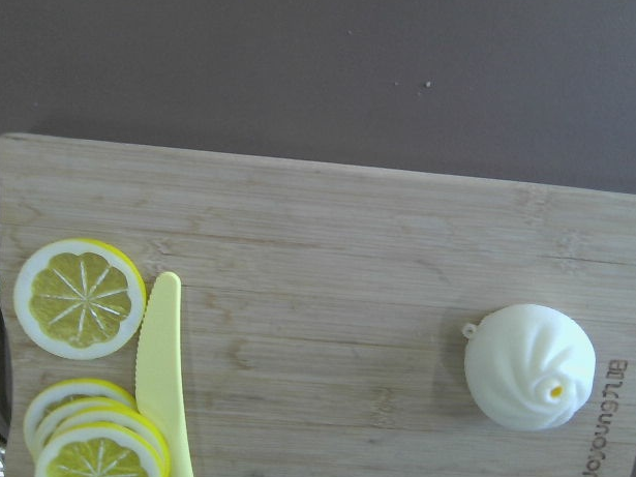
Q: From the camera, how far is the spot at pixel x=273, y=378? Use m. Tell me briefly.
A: That's 0.237m.
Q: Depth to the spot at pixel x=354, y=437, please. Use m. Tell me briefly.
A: That's 0.246m.
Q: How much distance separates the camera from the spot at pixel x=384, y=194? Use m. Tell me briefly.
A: Depth: 0.223m.
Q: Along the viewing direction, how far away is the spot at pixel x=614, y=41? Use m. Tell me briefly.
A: 0.230m or so.
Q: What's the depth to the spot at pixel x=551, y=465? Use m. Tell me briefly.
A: It's 0.255m away.
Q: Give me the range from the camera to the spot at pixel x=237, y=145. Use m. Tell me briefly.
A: 0.232m from the camera.
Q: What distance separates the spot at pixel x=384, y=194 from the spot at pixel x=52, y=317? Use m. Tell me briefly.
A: Somewhere around 0.163m.
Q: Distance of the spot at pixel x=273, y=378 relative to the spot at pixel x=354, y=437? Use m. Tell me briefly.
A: About 0.053m, straight-line.
